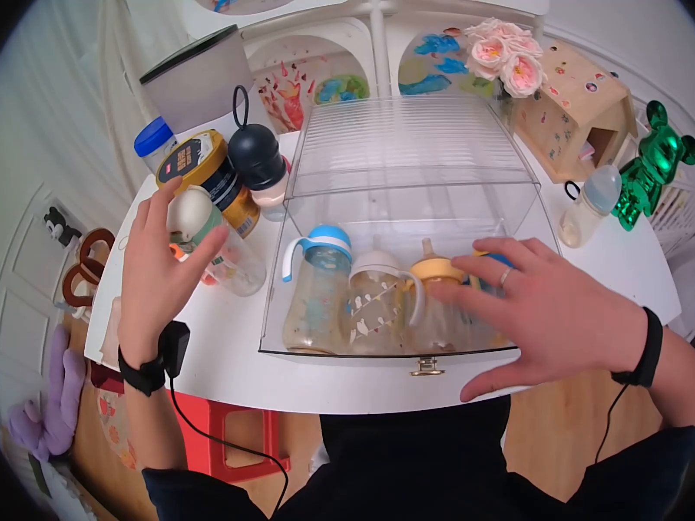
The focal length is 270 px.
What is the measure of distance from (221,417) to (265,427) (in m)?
0.243

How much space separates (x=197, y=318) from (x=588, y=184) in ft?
2.075

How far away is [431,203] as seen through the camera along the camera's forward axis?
1.377ft

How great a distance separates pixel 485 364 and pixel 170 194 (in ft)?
1.428

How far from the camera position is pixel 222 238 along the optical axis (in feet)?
0.800

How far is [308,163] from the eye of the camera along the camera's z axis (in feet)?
1.648

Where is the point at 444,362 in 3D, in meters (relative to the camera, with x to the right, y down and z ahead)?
(0.122, 0.132, 0.307)

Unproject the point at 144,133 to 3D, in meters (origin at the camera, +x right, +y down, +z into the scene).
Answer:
(-0.453, -0.273, 0.411)

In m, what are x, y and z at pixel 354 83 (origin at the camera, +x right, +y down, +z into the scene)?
(0.016, -0.484, 0.612)

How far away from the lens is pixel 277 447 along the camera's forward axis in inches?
30.57

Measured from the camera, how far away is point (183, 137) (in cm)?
42.0

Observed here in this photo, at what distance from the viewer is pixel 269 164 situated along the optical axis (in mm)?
367

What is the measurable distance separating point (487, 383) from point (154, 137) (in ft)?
2.131

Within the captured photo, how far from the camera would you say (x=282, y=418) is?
0.837 m

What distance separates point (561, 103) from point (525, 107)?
0.481ft

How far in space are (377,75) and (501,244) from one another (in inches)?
24.63

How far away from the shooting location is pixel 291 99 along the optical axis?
644 millimetres

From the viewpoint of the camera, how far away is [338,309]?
0.322 meters
